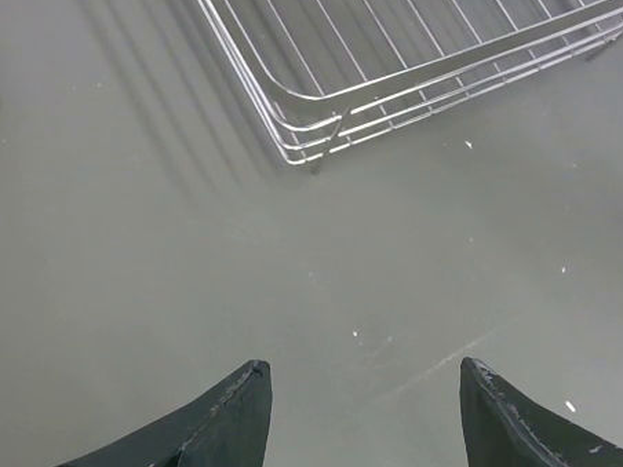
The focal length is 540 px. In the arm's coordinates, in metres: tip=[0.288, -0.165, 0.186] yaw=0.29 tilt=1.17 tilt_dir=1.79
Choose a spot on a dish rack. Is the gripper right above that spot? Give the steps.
Dish rack: pixel (345, 58)
Going straight down, the gripper lands at: (318, 421)
Offset right in the image: about 0.010 m
Offset up in the image: about 0.241 m
Image right, in the arm's axes = (cos(yaw), sin(yaw)) = (cos(0.29), sin(0.29)) = (0.958, 0.286)
Image up, in the arm's axes = (-sin(yaw), cos(yaw)) = (-0.286, 0.958)
Move = offset right * image right + offset up * image up = 0.010 * (0.958, 0.286) + 0.241 * (-0.286, 0.958) = (-0.059, 0.234) m
Goal = tip + move = (0.288, -0.165) + (-0.059, 0.234) = (0.229, 0.069) m
Distance to move = sqrt((-0.059)^2 + 0.234^2) = 0.241 m
Lined up (within 0.02 m)? 0.241 >= 0.02, so no
